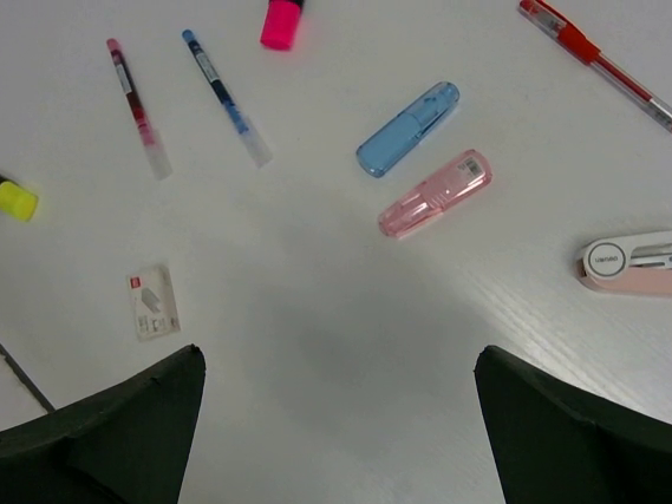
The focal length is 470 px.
Input: Leave the rightmost of the two items and take the other. Which one gets taken, the blue pen near [258, 148] or the red pen near [666, 115]? Format: JSON
Output: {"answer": "the blue pen"}
Input: Which vertical line of a 3x3 composition grid lies farther from the red pen near [666, 115]: left or right? Format: JSON
Output: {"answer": "left"}
Input: Which side of the blue pen near [258, 148] would I tap, left or right as seen in the image, to move it farther from the pink highlighter near [467, 174]? Format: JSON
Output: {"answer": "right"}
